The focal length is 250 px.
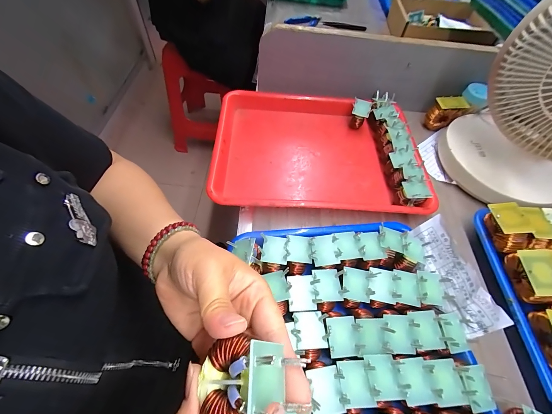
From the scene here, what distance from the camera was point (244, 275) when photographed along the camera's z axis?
17.7 centimetres

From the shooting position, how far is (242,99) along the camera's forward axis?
0.464 meters

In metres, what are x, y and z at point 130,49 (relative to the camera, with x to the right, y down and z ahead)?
(-0.798, -0.865, 1.379)

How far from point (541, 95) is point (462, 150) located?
0.112 m

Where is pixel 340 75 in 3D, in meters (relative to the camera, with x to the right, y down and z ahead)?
(0.113, -0.230, 0.441)

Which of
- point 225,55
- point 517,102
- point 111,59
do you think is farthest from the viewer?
point 111,59

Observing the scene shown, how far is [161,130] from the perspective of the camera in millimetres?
1718

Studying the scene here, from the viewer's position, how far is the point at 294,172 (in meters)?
0.405

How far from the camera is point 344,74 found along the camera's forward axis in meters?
0.434

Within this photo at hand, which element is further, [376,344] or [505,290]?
[505,290]

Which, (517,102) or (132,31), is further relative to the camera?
(132,31)

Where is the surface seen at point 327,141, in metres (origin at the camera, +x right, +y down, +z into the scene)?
(0.094, -0.120, 0.457)

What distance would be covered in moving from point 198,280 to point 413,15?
82.5cm

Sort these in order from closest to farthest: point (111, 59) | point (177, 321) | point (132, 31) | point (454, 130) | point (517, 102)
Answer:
point (177, 321)
point (517, 102)
point (454, 130)
point (111, 59)
point (132, 31)

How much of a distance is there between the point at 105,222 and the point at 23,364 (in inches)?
3.70

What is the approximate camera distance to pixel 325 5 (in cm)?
72.8

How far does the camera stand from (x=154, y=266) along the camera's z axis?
0.208m

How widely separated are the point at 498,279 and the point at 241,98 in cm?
47.2

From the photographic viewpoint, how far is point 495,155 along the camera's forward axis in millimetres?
401

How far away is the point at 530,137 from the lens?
1.085 feet

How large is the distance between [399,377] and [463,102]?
0.451 meters

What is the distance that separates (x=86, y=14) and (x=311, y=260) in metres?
1.550

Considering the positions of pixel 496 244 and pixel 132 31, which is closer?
pixel 496 244
